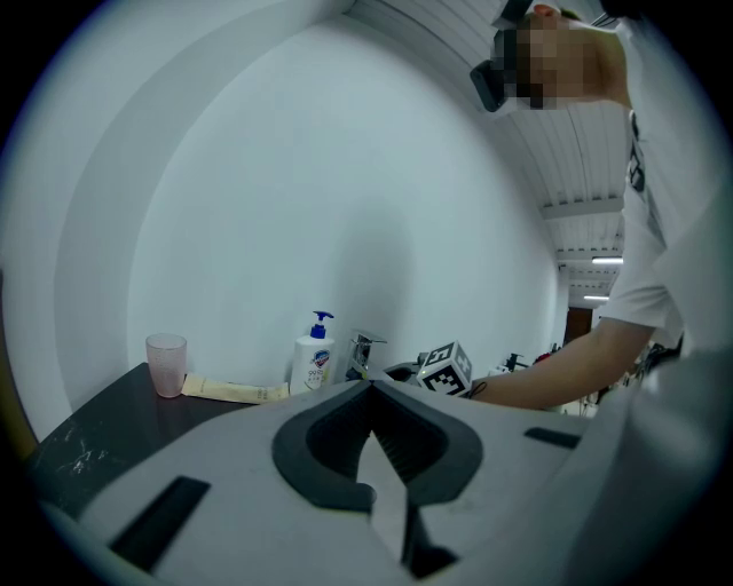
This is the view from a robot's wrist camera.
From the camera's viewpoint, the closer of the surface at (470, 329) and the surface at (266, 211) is the surface at (266, 211).
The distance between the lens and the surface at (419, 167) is 21.4 in.
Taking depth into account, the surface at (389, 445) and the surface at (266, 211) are 17.9 in apart.
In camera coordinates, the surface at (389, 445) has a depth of 3.2 in.
